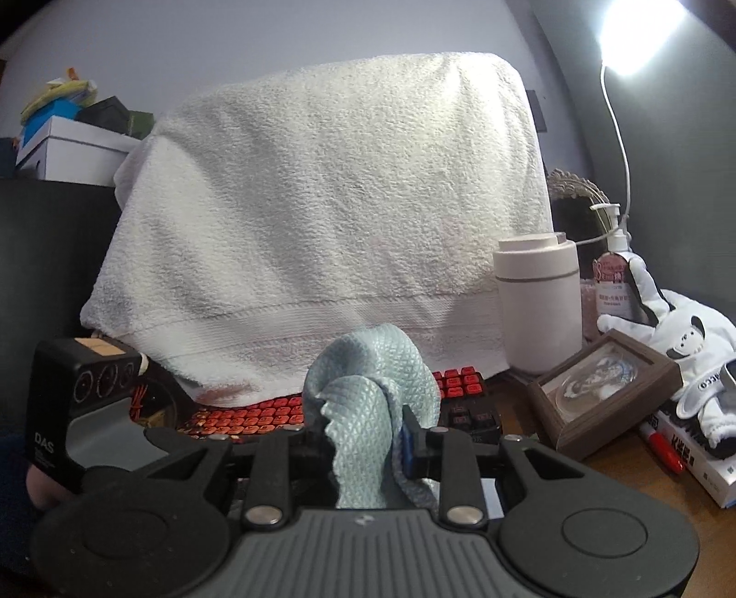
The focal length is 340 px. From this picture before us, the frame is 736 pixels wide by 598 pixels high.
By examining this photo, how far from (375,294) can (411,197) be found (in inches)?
4.81

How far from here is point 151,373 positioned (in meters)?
0.35

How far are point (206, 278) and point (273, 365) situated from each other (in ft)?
0.43

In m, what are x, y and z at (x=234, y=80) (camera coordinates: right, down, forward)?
(-0.254, -0.499, 0.499)

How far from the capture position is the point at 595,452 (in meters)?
0.21

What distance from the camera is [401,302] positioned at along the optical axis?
39.7cm

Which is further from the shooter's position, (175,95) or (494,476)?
(175,95)

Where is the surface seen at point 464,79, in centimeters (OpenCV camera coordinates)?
(13.0, -33.3, 34.0)

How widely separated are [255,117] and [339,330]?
0.28 m

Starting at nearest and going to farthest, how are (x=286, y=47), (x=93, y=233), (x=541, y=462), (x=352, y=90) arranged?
1. (x=541, y=462)
2. (x=352, y=90)
3. (x=93, y=233)
4. (x=286, y=47)

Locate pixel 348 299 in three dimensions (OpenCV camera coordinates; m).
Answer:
(-0.018, -0.042, 0.397)

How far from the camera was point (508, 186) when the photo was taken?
1.196 feet

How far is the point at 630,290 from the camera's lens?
0.28 m

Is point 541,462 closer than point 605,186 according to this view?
Yes

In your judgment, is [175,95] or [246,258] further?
[175,95]

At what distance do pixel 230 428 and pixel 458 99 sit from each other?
47.5 centimetres

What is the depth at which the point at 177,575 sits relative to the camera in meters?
0.04

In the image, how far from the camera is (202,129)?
34.7cm

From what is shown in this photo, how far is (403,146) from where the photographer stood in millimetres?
357

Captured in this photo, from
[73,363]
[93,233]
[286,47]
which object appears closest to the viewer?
[73,363]

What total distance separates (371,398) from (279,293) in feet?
0.97

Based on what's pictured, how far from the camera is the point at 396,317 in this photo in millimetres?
403

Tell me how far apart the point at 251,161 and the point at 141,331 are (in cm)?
23.8
